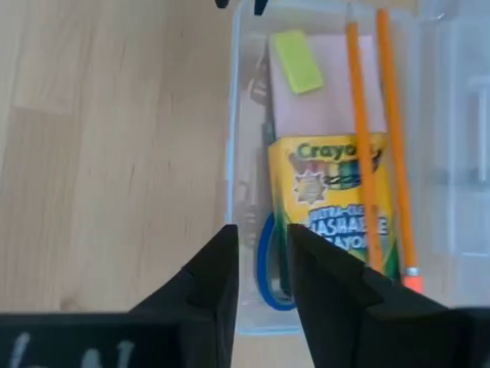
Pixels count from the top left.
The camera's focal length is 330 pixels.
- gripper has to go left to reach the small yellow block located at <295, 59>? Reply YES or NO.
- NO
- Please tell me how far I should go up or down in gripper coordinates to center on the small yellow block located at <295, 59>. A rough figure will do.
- The up/down offset of the small yellow block located at <295, 59> from the tool axis, in gripper coordinates, is 0.06 meters up.
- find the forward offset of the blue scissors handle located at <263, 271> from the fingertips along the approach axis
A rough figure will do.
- 0.09 meters from the fingertips.
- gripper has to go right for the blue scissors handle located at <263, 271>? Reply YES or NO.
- YES
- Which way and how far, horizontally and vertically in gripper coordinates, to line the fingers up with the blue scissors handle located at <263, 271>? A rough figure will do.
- Shift 0.01 meters to the right and 0.08 meters down.
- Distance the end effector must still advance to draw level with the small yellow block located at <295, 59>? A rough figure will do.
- 0.15 meters.
